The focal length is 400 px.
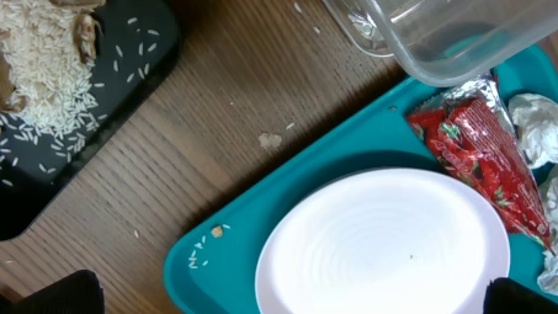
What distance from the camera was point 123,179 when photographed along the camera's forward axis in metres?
0.279

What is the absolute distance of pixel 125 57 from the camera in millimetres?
242

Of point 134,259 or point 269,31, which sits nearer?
point 269,31

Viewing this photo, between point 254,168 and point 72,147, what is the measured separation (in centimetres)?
12.0

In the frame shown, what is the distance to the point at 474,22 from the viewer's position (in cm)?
23.6

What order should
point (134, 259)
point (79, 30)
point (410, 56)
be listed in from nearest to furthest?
point (410, 56) → point (79, 30) → point (134, 259)

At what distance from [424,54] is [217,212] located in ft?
0.551

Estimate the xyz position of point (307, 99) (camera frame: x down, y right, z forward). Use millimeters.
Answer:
(-37, 18, 258)

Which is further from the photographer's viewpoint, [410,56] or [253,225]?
[253,225]

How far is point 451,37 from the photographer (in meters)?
0.236

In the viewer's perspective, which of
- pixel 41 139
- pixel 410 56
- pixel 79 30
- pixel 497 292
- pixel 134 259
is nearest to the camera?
pixel 497 292

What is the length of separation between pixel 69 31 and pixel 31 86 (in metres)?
0.042

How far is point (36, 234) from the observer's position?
11.67 inches

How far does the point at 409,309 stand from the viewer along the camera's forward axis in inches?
12.65

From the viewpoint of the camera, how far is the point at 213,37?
24.2 centimetres

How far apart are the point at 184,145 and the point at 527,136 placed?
220mm

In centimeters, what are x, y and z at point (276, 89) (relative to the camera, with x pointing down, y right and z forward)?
(-4.3, -0.1, 25.5)

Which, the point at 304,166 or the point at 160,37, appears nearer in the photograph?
the point at 160,37

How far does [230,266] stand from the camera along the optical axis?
30.7cm

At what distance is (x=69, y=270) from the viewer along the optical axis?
1.017ft

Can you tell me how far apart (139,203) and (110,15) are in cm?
12.7

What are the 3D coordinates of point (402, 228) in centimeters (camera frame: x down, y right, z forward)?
(5.2, 9.0, 28.9)
